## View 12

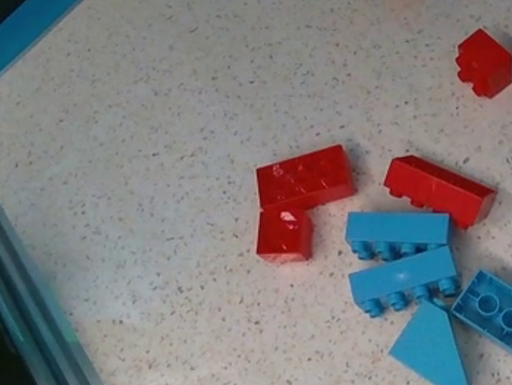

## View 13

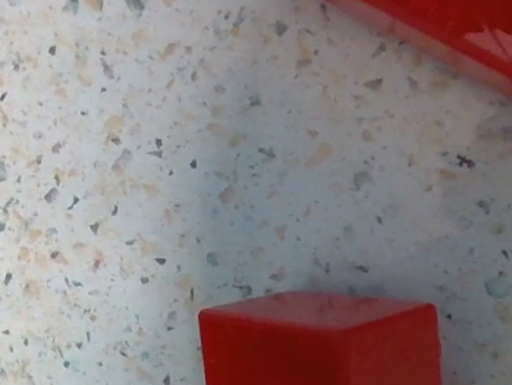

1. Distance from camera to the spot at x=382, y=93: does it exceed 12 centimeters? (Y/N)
N
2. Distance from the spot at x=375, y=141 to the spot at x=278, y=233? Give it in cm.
2.4 centimeters
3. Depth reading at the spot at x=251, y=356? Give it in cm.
7.6 centimeters
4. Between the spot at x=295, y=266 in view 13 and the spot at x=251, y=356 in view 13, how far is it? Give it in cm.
2.8 centimeters
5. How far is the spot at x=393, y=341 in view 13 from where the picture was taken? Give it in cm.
7.4 centimeters
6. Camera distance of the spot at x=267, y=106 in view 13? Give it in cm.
10.3 centimeters
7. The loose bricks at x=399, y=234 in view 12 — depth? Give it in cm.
34.3 centimeters
